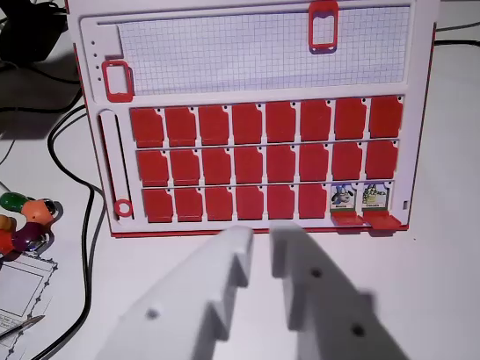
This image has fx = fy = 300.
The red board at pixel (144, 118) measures 2.8 cm across.
